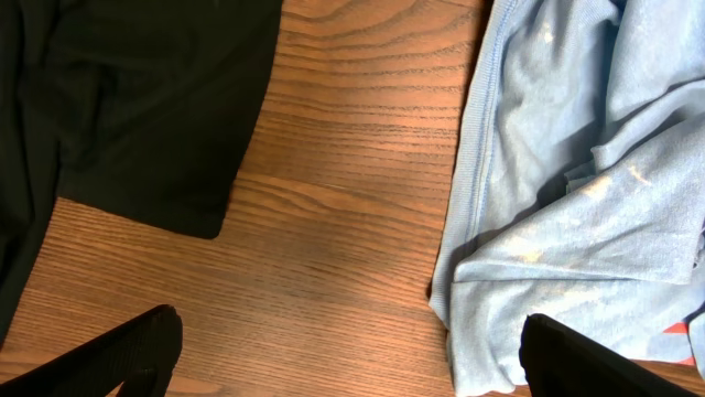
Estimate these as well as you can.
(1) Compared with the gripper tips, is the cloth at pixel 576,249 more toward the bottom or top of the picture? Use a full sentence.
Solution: The cloth at pixel 576,249 is nearer the top of the picture than the gripper tips.
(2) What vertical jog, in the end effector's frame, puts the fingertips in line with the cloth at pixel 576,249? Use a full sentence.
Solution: For the arm to point straight at the cloth at pixel 576,249, its up/down shift in the gripper's frame is 45 mm down.
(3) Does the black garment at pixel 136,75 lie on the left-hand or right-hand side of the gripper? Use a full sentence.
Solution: Aligning the TCP with the black garment at pixel 136,75 requires a shift to the left.
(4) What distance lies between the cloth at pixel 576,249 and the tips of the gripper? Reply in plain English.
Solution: Distance from the fingertips to the cloth at pixel 576,249: 172 mm.
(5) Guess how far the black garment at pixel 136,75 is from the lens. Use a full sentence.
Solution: Along the camera's viewing axis, the black garment at pixel 136,75 is 207 mm out.
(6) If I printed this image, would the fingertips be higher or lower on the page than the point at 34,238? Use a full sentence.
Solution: In the image, the fingertips appear lower than the point at 34,238.
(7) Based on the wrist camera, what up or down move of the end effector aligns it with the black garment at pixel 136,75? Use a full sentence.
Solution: In the end effector frame, the vertical misalignment between the approach axis and the black garment at pixel 136,75 is 46 mm up.
